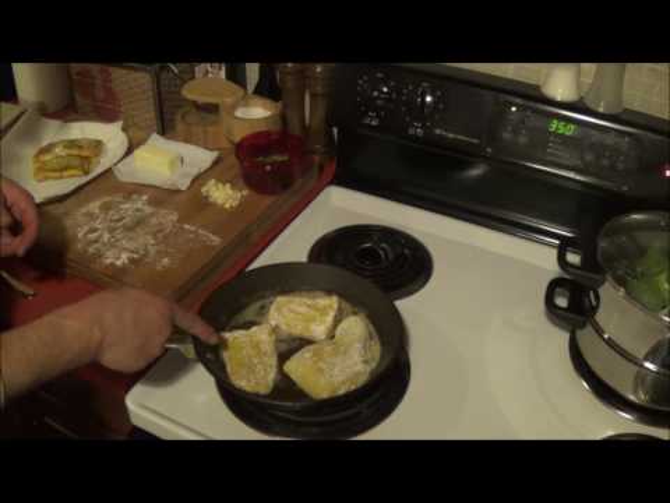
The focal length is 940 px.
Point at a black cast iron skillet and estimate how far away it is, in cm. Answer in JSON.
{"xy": [285, 285], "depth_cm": 139.5}
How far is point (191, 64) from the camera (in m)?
1.738
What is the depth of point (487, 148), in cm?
146.5
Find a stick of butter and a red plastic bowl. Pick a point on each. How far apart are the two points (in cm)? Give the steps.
Stick of butter: at (157, 159), depth ≈ 159.8 cm
Red plastic bowl: at (271, 161), depth ≈ 156.6 cm
Difference in the image plane ≈ 19.7 cm
Depth difference = 159.8 − 156.6 = 3.2 cm
Total distance = √(difference in the image plane² + depth difference²) = √(19.7² + 3.2²) = 20.0 cm
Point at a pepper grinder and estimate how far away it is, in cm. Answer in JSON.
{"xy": [318, 109], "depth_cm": 163.8}
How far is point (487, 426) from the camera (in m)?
1.261
